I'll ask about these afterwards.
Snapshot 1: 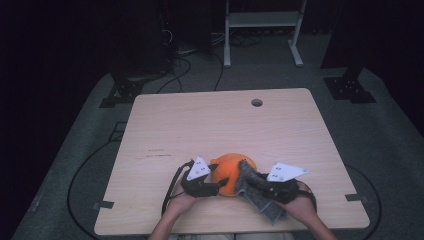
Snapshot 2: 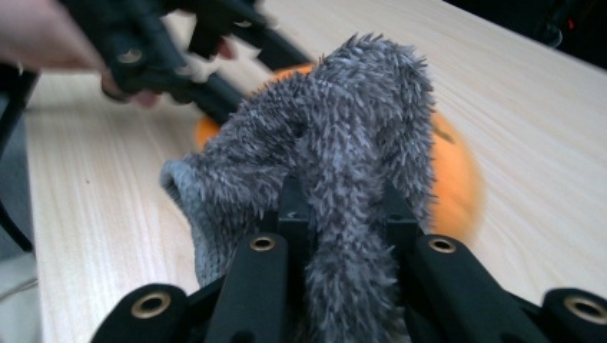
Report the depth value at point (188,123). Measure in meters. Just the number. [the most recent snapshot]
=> 0.258
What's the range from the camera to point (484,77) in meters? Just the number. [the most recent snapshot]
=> 0.357
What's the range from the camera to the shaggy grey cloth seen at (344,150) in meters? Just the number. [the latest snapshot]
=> 0.084
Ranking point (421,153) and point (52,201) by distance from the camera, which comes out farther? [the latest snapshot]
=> point (52,201)
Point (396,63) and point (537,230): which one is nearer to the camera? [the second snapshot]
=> point (396,63)
